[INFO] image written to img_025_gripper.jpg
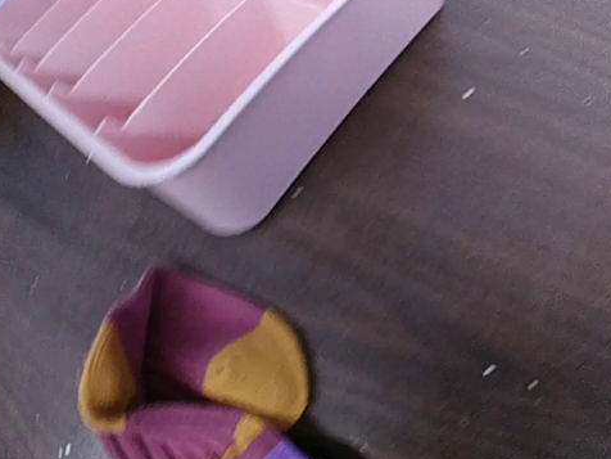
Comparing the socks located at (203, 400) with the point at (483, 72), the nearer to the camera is the socks located at (203, 400).
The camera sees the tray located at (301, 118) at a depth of 192 mm.
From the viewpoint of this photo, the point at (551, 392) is 161 mm away.
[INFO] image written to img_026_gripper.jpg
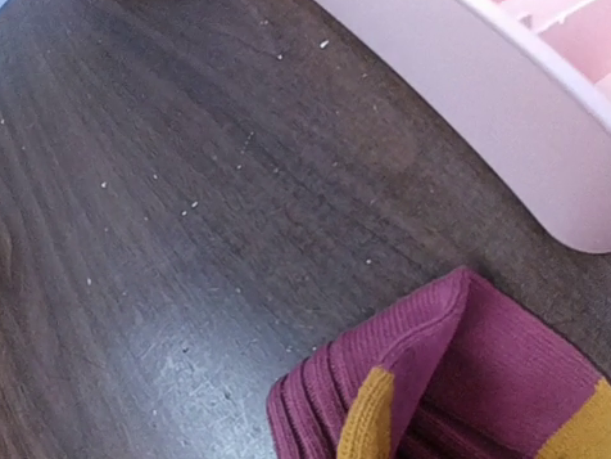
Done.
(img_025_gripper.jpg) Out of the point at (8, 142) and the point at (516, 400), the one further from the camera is the point at (8, 142).
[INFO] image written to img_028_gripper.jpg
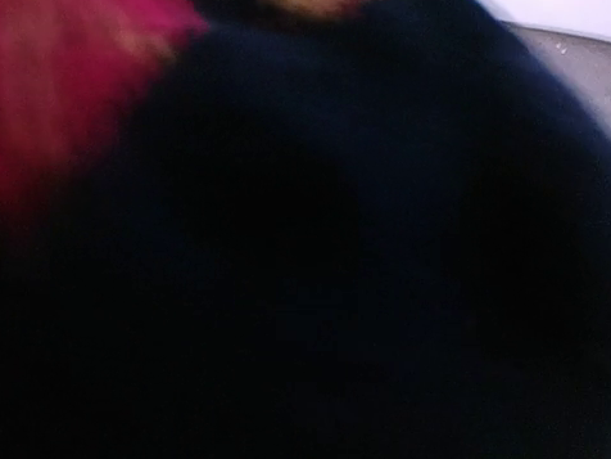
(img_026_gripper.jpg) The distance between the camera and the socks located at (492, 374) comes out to 125 mm.
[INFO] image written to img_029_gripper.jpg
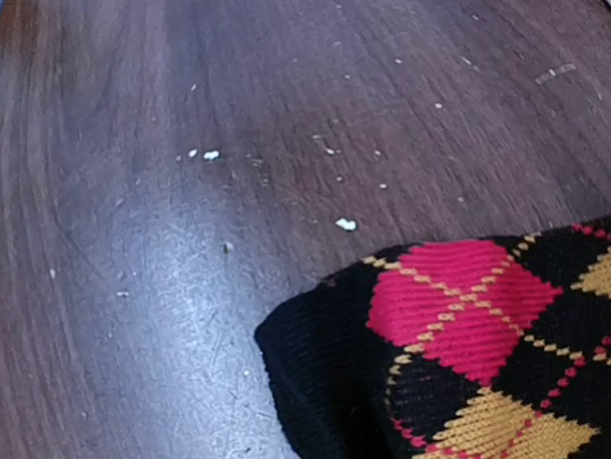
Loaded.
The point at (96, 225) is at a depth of 138 mm.
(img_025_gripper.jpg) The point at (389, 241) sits 206 mm from the camera.
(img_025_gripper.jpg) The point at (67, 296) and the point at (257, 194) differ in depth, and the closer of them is the point at (257, 194).
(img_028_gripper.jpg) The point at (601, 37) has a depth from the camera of 208 mm.
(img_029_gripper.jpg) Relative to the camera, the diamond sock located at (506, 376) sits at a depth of 87 mm.
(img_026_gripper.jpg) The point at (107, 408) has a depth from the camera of 166 mm.
